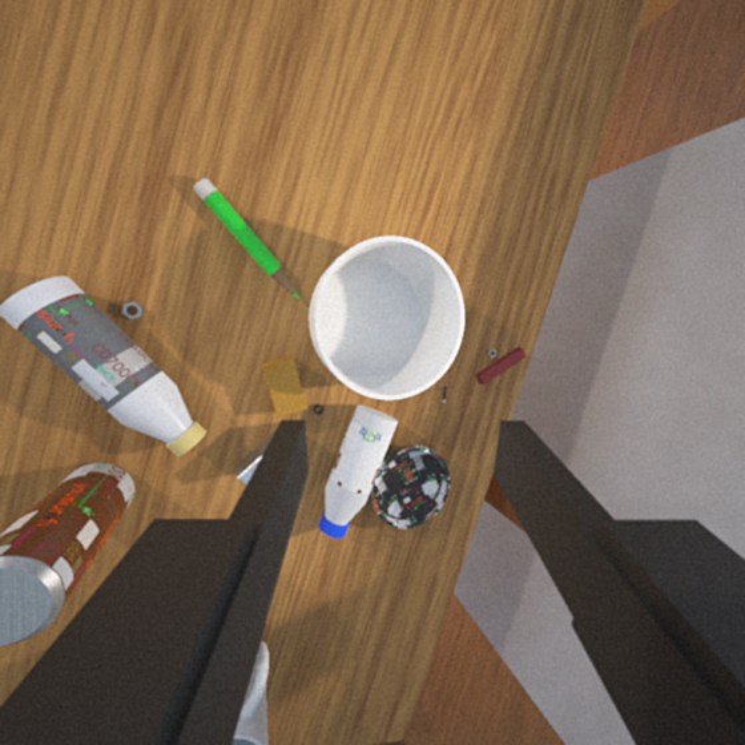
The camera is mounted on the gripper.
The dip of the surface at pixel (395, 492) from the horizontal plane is 0 deg.
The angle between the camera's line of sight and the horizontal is 69 deg.
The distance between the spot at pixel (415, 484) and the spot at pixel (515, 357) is 19.8 centimetres.
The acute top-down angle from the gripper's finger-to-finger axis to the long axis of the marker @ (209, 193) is 50 deg.
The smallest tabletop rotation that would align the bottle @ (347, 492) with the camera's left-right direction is 67 deg.
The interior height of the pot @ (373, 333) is 6.5 centimetres.
